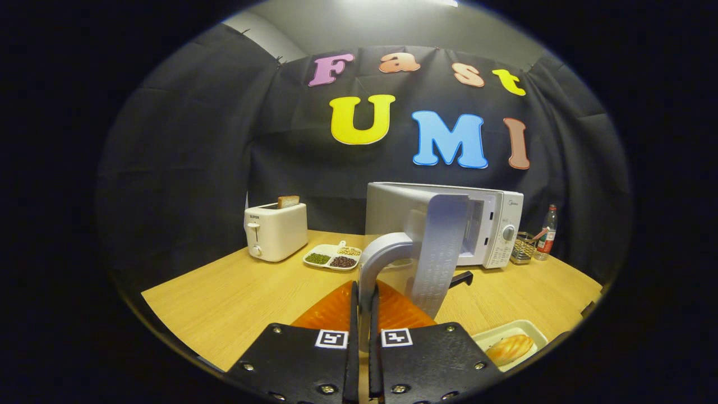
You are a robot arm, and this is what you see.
The white microwave door at (440, 252) and pixel (456, 183) are 27.4 in apart.
By my estimate, the white microwave door at (440, 252) is 4.3 in from the camera.
From pixel (222, 225) to pixel (345, 251) it is 24.1 in.
The range from the camera to pixel (335, 150) is 30.4 in.
The picture puts pixel (243, 290) at a depth of 10.6 in.
